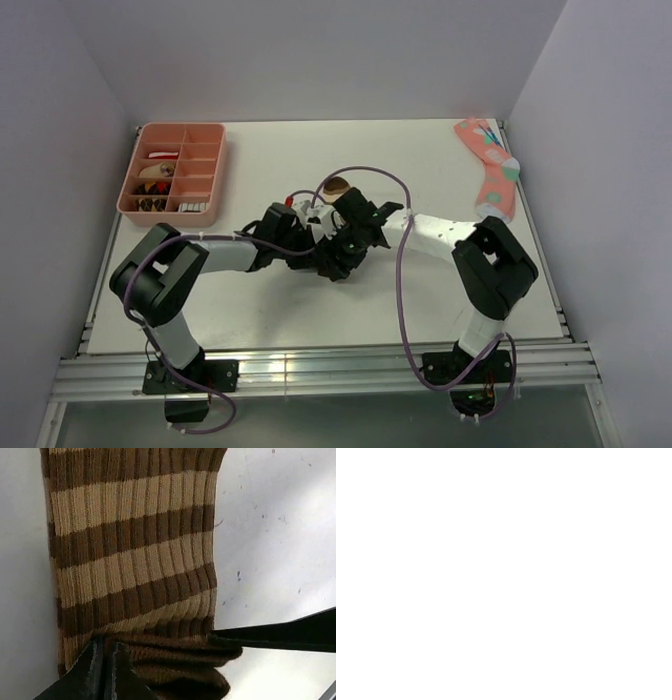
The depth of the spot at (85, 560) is 13.5 cm.
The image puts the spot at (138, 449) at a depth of 14.0 cm.
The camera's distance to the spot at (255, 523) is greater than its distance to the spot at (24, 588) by 8.7 cm.
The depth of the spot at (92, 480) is 13.1 cm.
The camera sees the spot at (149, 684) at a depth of 15.8 cm.
